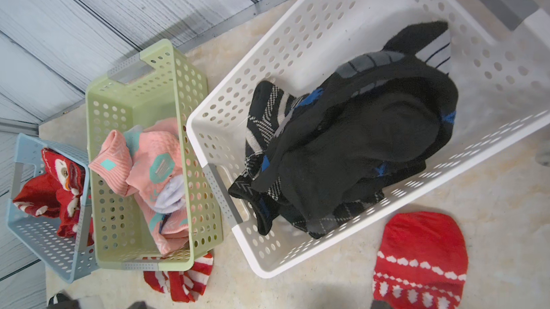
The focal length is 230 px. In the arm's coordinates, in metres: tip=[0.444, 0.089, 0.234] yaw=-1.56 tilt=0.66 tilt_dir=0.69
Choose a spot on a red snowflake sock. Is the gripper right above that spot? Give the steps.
Red snowflake sock: at (422, 257)
Where the gripper would land: (324, 239)
Offset right in the picture ~ 0.091 m
Offset up in the picture ~ -0.023 m
Picture right, in the arm's axes = (cos(yaw), sin(yaw)) = (cos(-1.56), sin(-1.56)) = (0.011, -1.000)
Picture up, in the arm's axes = (-sin(yaw), cos(yaw)) = (1.000, 0.011)
Move = offset right * picture right + offset up * picture up = 0.091 * (0.011, -1.000) + (-0.023) * (1.000, 0.011) = (-0.022, -0.091) m
Goal = tip + move = (0.444, 0.089) + (-0.022, -0.091) = (0.422, -0.002) m
Length of the move = sqrt((-0.022)**2 + (-0.091)**2) = 0.094 m
Lined up (within 0.02 m)? 0.094 >= 0.02, so no
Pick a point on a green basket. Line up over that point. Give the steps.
Green basket: at (153, 88)
Where the gripper would land: (324, 239)
Offset right in the picture ~ -0.310 m
Offset up in the picture ~ 0.211 m
Picture right, in the arm's axes = (cos(yaw), sin(yaw)) = (cos(-1.56), sin(-1.56)) = (0.011, -1.000)
Picture up, in the arm's axes = (-sin(yaw), cos(yaw)) = (1.000, 0.011)
Move = offset right * picture right + offset up * picture up = -0.310 * (0.011, -1.000) + 0.211 * (1.000, 0.011) = (0.208, 0.312) m
Goal = tip + move = (0.444, 0.089) + (0.208, 0.312) = (0.652, 0.401) m
Length of the move = sqrt(0.208**2 + 0.312**2) = 0.375 m
Lined up before moving (within 0.02 m)? 0.375 >= 0.02, so no
